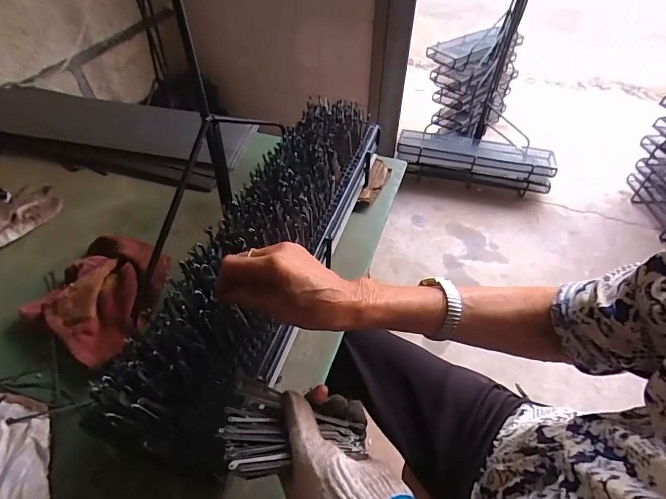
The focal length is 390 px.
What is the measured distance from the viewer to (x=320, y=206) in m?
0.563

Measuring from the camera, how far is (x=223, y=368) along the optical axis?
39.9 cm

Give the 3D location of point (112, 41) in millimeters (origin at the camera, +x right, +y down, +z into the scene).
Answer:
(-727, -685, 1294)

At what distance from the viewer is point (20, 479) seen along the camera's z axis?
0.401 m

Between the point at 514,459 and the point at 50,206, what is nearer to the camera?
the point at 514,459

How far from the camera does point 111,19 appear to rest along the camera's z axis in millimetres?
1255

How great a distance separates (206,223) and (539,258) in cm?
125.6

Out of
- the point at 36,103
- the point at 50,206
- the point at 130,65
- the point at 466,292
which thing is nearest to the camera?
the point at 466,292

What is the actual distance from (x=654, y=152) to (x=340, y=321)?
1.803m

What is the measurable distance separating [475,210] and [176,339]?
1.420 meters

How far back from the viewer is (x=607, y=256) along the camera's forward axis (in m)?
1.517

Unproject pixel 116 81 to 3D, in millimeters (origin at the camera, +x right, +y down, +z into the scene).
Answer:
(-738, -571, 1335)

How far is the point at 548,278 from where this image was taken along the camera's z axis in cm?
141.0

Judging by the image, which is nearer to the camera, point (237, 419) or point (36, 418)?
point (237, 419)

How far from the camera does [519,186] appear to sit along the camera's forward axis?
1593mm

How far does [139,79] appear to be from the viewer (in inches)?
55.96

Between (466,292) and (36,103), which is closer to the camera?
(466,292)

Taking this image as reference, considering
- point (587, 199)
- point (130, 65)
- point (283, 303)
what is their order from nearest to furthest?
1. point (283, 303)
2. point (130, 65)
3. point (587, 199)

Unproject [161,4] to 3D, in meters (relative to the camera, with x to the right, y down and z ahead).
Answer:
(-0.608, -0.871, 1.392)

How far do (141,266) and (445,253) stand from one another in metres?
1.141

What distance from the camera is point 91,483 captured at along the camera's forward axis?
0.408m

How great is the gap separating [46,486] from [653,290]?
1.908ft

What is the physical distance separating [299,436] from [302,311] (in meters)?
0.102
